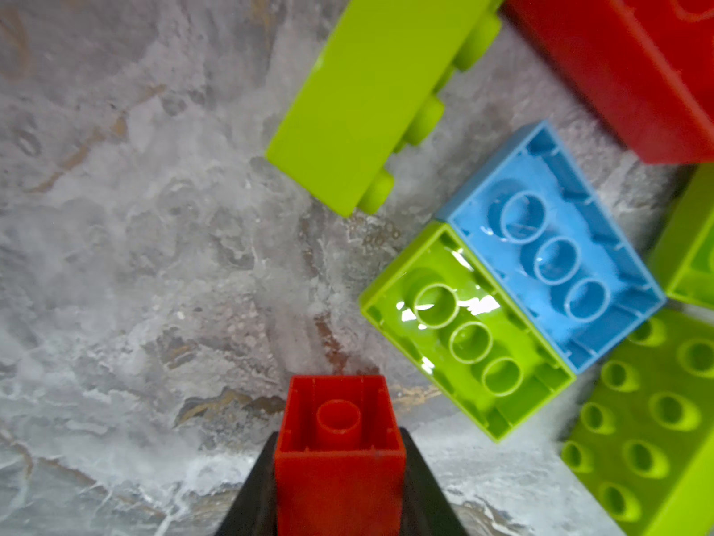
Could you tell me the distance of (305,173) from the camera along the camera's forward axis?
5.7 cm

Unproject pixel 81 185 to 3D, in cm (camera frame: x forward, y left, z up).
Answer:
(7.9, 7.7, 2.2)

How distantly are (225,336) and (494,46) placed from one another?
0.360ft

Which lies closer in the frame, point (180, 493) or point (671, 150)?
point (671, 150)

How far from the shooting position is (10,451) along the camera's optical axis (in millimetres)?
96

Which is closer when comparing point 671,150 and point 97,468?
point 671,150

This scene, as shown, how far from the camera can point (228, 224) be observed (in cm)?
8.6

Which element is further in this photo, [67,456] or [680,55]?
[67,456]

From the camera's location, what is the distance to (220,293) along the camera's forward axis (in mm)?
91

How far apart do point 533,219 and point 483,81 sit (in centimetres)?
3.8

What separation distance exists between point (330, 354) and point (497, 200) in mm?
67

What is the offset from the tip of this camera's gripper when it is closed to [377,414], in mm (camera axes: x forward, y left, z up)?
(1, -13, 11)

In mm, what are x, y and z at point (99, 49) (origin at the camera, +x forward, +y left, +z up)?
(73, 65, 51)

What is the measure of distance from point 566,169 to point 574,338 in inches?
2.02

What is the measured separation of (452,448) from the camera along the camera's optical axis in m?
0.116

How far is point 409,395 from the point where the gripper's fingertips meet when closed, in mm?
32

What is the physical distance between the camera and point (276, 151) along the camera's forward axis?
0.056 m

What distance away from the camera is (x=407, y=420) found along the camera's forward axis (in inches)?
4.35

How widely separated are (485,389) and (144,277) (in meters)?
0.110

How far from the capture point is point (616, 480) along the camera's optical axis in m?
0.100

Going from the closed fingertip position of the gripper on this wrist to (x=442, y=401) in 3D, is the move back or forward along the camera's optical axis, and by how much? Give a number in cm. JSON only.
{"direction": "forward", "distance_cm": 1.8}

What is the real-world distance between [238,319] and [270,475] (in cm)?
4.3

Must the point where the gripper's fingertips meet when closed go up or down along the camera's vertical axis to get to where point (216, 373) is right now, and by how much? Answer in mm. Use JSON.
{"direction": "up", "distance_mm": 20}

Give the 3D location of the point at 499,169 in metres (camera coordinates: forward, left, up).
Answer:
(0.078, -0.035, 0.023)

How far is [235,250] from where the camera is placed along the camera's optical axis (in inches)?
3.48
